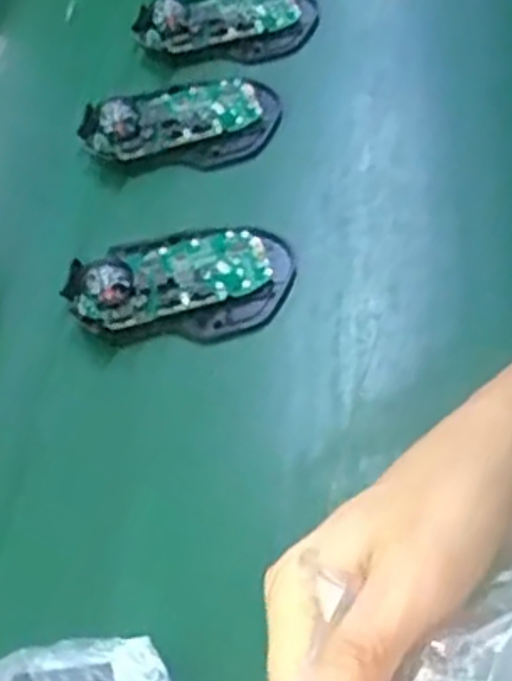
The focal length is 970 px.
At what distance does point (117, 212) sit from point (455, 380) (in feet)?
0.730

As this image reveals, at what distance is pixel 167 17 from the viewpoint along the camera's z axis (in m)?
0.655

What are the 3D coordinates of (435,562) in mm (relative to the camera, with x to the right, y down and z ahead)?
(48, 60, 256)

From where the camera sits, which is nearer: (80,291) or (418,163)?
(80,291)

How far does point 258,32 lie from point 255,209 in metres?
0.166

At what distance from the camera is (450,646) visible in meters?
0.246

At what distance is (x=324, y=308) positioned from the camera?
515 mm

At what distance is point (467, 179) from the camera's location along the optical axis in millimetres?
593

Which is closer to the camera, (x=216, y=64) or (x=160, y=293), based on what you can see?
(x=160, y=293)

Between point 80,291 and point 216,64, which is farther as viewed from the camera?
point 216,64

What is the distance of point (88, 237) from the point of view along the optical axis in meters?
0.567

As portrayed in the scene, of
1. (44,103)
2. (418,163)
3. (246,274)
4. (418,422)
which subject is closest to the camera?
(418,422)

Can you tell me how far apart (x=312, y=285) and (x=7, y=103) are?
30.5 cm

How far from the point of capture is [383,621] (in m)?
0.243

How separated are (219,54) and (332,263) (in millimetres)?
196

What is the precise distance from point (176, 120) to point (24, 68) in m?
0.178

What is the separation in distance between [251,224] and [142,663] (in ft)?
0.860

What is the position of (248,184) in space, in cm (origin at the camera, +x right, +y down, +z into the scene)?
(-0.4, -9.0, 57.2)

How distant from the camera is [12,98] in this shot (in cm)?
70.4

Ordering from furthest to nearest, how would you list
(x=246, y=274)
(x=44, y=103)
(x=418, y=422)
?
(x=44, y=103), (x=246, y=274), (x=418, y=422)

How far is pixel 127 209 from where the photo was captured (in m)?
0.569

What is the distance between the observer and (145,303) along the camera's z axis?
499 mm

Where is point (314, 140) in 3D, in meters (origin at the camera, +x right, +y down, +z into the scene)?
(0.036, -0.123, 0.607)
